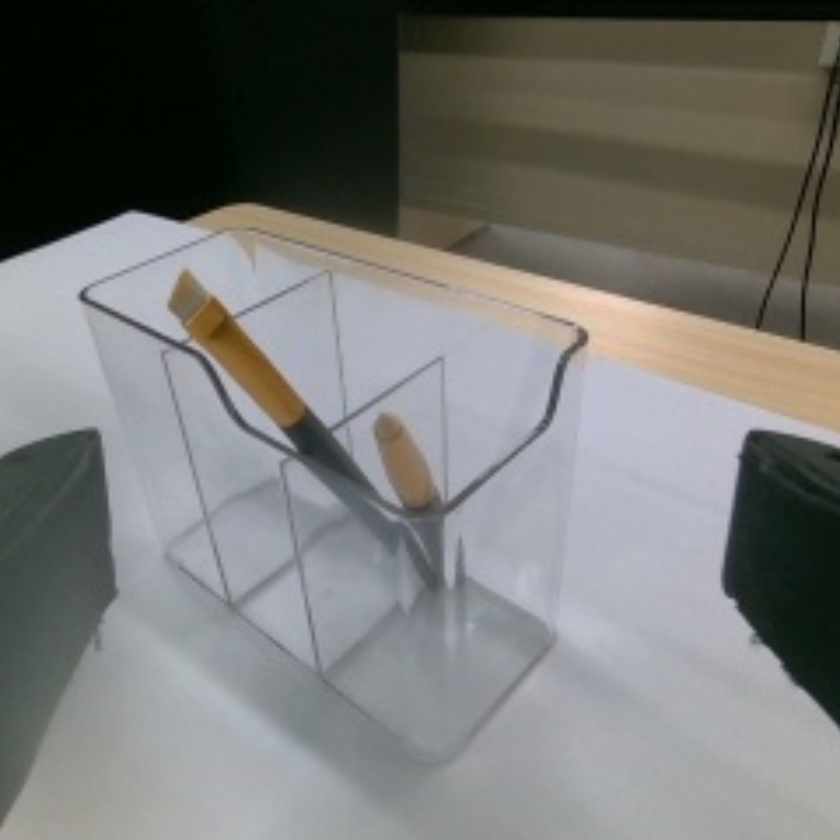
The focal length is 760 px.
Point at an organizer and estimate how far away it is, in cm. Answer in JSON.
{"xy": [488, 526], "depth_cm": 15.9}
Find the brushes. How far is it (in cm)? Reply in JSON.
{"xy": [250, 369], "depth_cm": 13.8}
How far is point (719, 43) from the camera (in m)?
1.197
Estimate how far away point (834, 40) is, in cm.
109.3
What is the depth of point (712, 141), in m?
1.276
